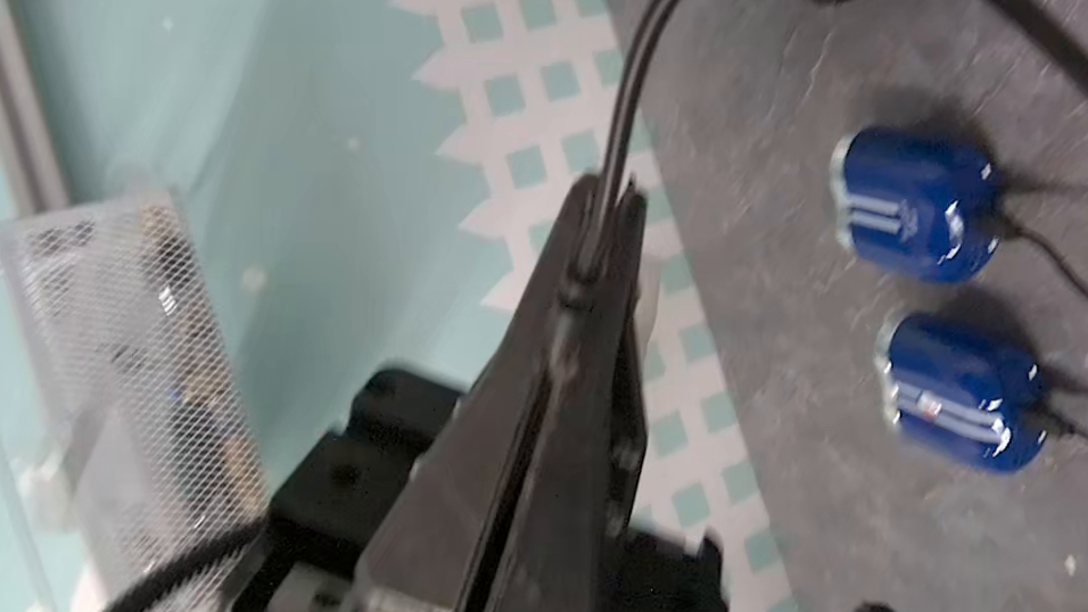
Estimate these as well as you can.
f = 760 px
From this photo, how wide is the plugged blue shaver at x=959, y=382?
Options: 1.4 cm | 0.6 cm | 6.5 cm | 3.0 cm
6.5 cm
